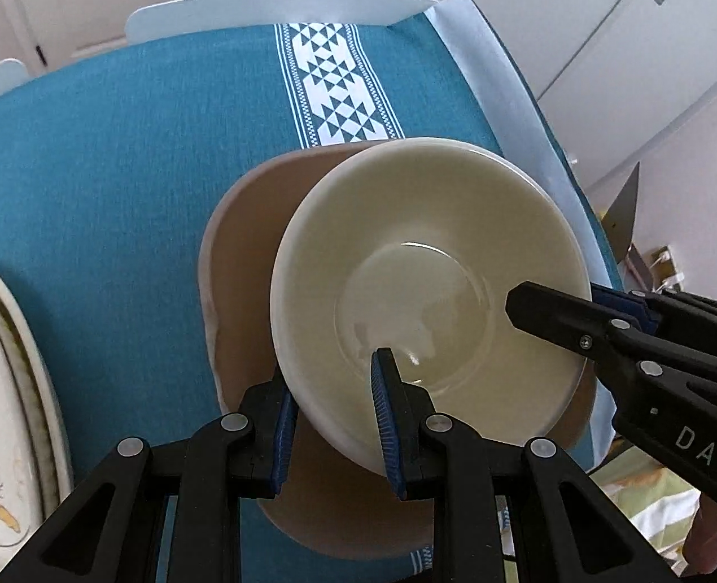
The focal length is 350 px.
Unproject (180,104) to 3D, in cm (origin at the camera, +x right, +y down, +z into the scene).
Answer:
(-11.7, -12.5, 18.4)

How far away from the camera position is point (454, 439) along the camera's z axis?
73 mm

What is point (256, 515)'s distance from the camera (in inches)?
5.45

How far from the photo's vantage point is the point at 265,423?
0.081 m

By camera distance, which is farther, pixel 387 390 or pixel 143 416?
pixel 143 416

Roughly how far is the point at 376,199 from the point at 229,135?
0.388 feet

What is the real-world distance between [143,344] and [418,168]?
0.497ft

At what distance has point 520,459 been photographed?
70 millimetres

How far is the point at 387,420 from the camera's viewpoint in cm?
8.5

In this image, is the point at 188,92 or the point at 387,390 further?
the point at 188,92

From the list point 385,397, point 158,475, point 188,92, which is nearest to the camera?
point 158,475

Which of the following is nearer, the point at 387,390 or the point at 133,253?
the point at 387,390

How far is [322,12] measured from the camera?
221 mm

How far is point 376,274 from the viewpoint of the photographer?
0.498 feet

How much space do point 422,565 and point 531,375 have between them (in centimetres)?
12.7

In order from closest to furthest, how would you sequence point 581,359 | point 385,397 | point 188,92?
1. point 385,397
2. point 581,359
3. point 188,92

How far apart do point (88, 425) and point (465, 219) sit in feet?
0.690

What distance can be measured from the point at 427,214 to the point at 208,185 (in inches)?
4.79

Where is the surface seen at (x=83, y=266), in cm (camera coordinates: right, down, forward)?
(-15.0, -1.2, 14.5)

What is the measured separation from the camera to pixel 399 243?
0.154 meters

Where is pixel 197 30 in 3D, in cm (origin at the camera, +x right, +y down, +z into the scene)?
(-12.8, -21.3, 19.9)

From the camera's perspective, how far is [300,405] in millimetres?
98

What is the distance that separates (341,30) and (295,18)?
41 mm
